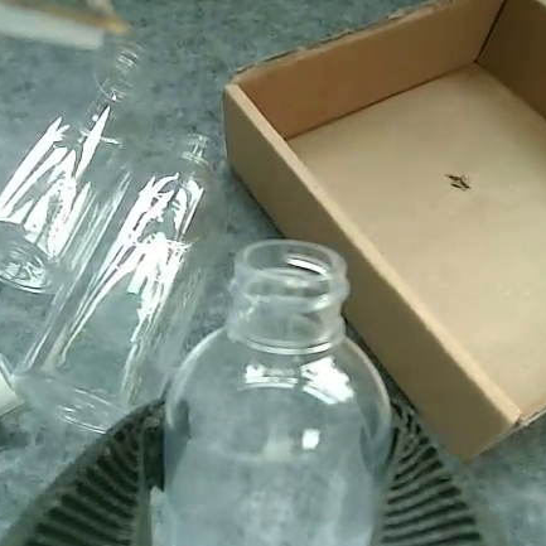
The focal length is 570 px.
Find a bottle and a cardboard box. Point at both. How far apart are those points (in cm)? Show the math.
Bottle: at (101, 358), depth ≈ 19.8 cm
Cardboard box: at (463, 144), depth ≈ 25.9 cm
Offset in the image plane ≈ 17.2 cm
Depth offset = 25.9 − 19.8 = 6.1 cm
Straight-line distance = √(offset in the image plane² + depth offset²) = √(17.2² + 6.1²) = 18.2 cm
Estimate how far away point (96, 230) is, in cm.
22.4
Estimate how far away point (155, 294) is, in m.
0.211
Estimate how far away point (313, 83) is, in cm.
23.7
